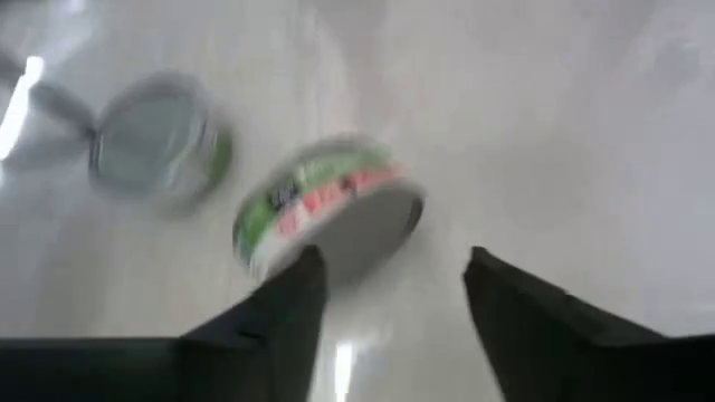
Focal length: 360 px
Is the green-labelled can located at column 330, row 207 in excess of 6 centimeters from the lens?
Yes
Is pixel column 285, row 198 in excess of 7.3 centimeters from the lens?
Yes
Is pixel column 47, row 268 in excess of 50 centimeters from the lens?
No
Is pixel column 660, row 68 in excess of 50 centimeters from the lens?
No
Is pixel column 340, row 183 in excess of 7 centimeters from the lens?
Yes
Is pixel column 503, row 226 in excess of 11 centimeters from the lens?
Yes
